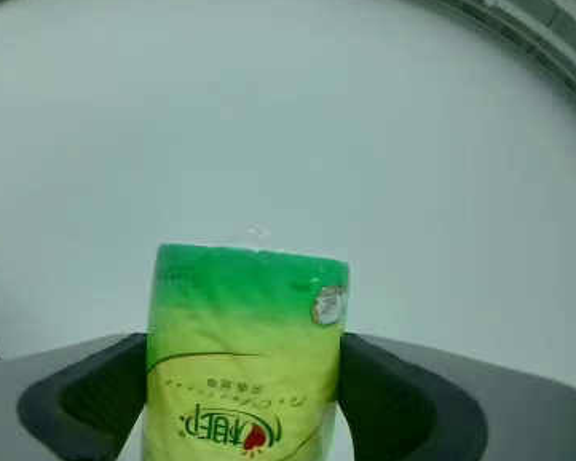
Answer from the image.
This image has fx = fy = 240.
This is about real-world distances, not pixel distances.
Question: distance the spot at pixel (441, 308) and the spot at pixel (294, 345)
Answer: About 27.3cm.

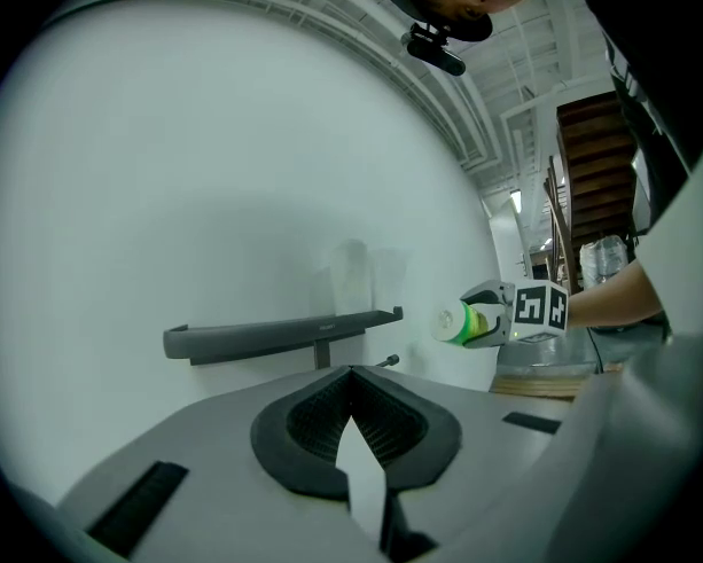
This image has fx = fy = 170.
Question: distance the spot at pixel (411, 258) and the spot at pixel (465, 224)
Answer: About 88.1cm.

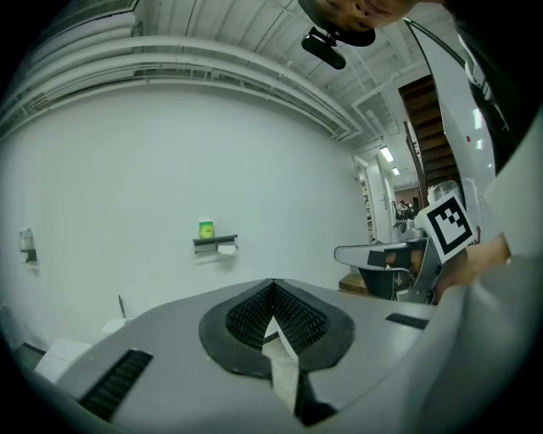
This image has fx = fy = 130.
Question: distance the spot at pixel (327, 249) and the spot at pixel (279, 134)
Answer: About 150.3cm.

